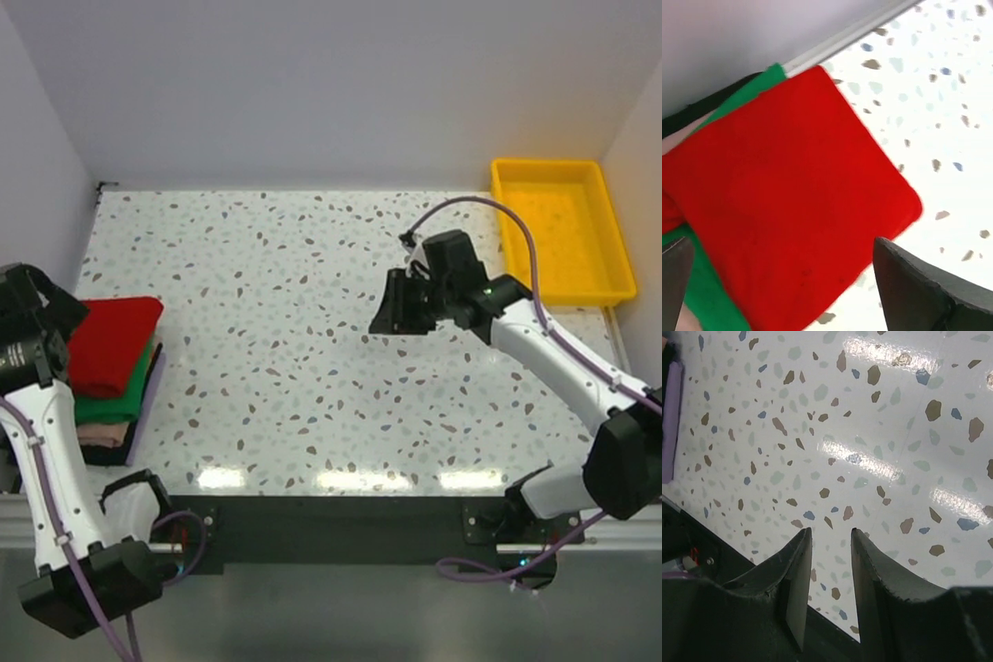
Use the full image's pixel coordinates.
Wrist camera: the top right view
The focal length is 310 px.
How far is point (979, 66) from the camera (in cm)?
47.9
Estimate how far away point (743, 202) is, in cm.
27.8
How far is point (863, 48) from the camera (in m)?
0.433
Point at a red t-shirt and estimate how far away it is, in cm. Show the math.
Pixel: (785, 203)
Edge pixels: (718, 120), (844, 289)
Apparent span = sqrt((844 - 718)**2 + (289 - 120)**2) = 211 px
Physical span ~ 19.4 cm
Depth = focal length * physical span / apparent span = 310 * 19.4 / 211 = 28.5 cm
